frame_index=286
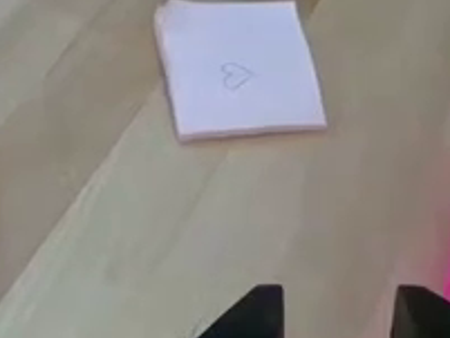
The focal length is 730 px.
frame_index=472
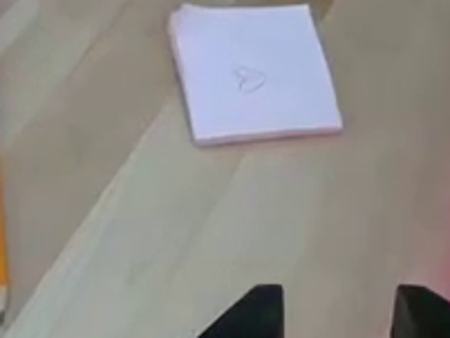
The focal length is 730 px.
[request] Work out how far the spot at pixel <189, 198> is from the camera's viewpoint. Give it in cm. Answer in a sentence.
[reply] The depth of the spot at pixel <189, 198> is 33.6 centimetres.
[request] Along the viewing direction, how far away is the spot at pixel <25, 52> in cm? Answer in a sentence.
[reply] The spot at pixel <25, 52> lies at roughly 36.6 centimetres from the camera.
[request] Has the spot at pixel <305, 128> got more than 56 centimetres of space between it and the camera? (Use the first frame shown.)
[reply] no
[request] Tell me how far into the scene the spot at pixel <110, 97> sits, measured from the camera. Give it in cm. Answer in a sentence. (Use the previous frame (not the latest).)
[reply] The camera sees the spot at pixel <110, 97> at a depth of 35.7 centimetres.
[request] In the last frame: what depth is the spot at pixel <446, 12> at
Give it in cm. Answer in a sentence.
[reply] The spot at pixel <446, 12> lies at roughly 43.2 centimetres from the camera.
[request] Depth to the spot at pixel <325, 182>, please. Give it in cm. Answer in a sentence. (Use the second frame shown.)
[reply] As far as I can tell, the spot at pixel <325, 182> is 35.3 centimetres from the camera.
